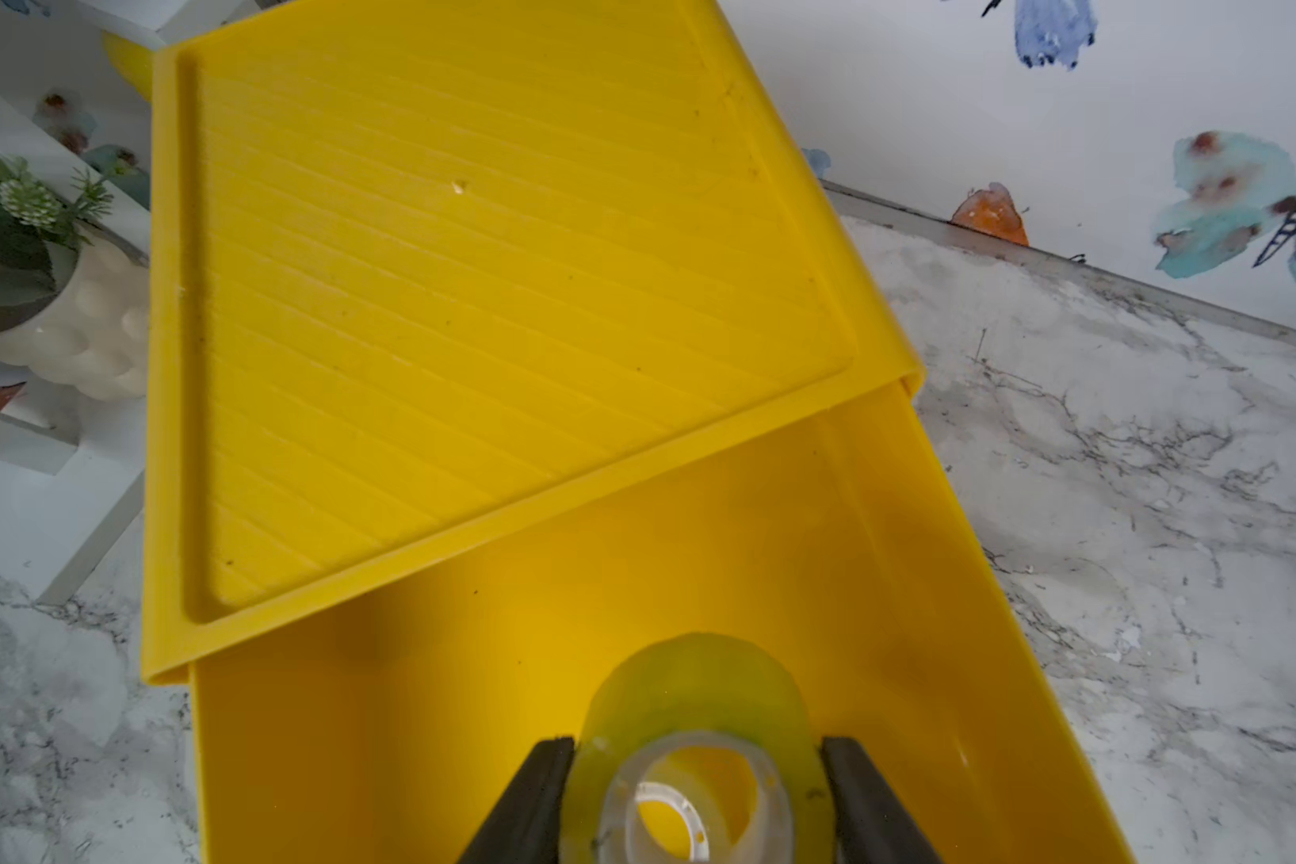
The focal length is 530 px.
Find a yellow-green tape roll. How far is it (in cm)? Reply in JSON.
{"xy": [697, 738], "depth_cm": 7.6}
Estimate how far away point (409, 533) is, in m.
0.120
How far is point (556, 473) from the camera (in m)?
0.121
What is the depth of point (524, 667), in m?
0.173
